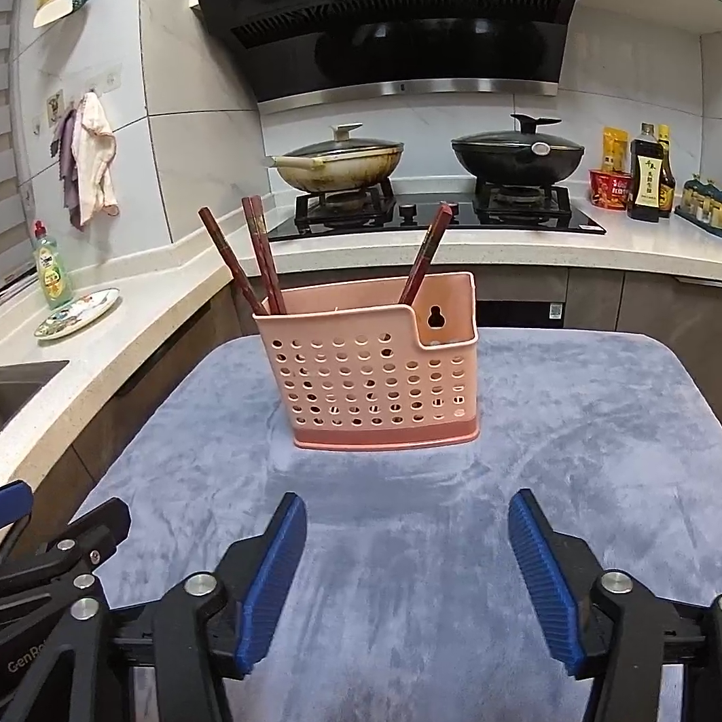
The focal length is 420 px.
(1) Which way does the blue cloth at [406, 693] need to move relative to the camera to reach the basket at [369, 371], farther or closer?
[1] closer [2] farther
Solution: [2] farther
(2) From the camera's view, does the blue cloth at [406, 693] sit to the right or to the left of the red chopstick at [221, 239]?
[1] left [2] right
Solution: [2] right
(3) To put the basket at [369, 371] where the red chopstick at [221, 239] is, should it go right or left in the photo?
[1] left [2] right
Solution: [1] left
